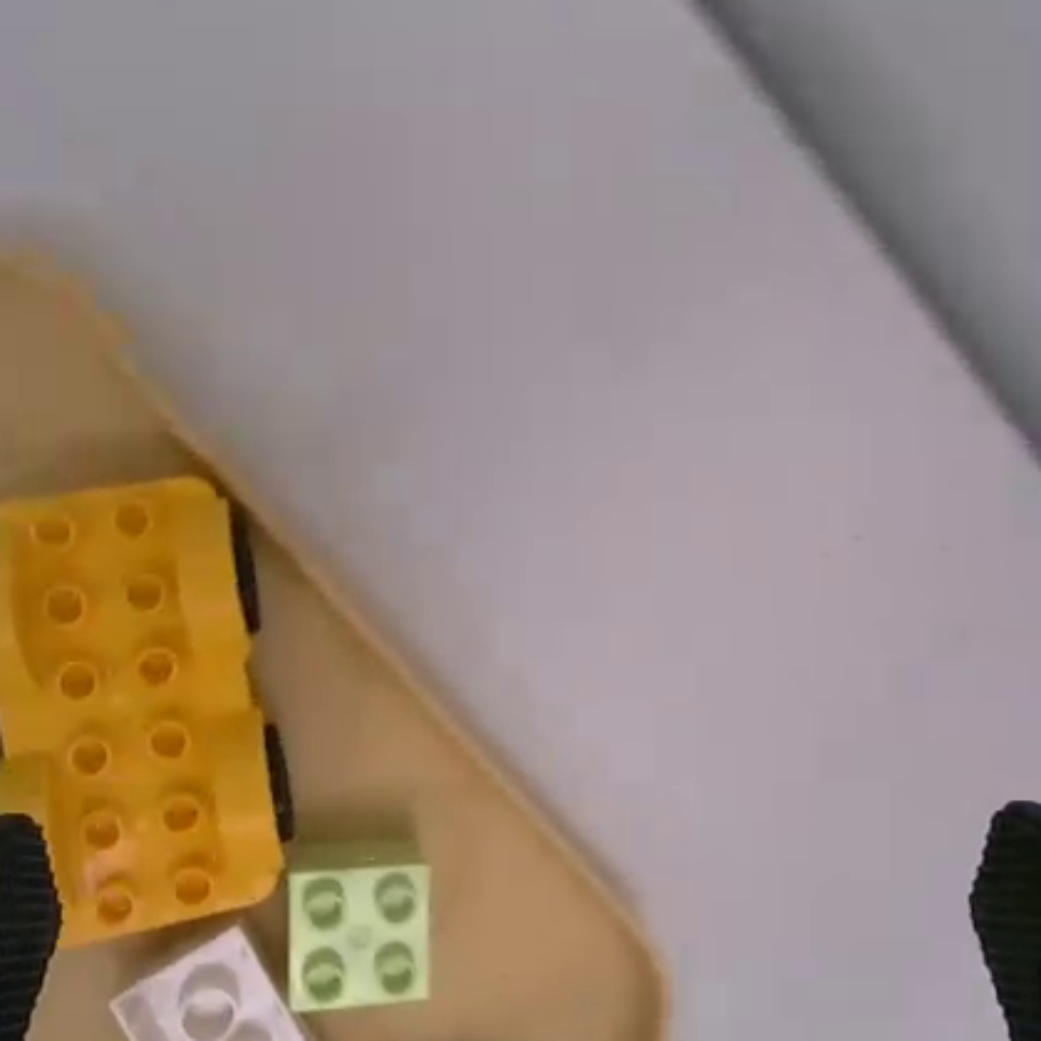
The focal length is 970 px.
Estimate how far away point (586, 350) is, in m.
0.26
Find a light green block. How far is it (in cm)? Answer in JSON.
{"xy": [363, 930], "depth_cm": 22.4}
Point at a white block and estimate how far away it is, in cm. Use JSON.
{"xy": [226, 1027], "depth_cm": 22.2}
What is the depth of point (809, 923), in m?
0.27
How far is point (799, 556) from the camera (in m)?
0.27
